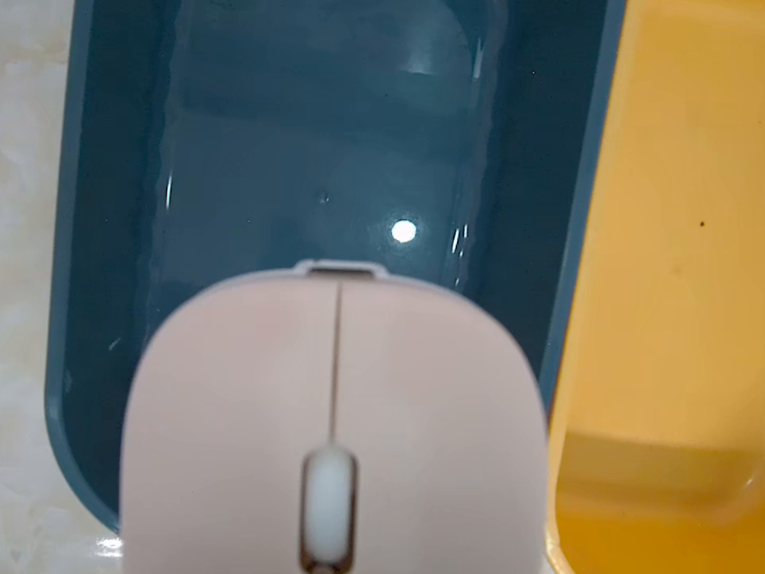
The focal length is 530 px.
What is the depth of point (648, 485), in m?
0.256
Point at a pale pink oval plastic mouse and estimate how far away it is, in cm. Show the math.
Pixel: (301, 358)
Edge pixels: (122, 532), (543, 532)
Size in pixels = 543 - 122 = 421 px
Real size ≈ 5.3 cm
Depth = focal length × real size / size in pixels = 530 × 5.3 / 421 = 6.7 cm
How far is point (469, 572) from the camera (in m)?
0.066
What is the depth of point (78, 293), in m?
0.169
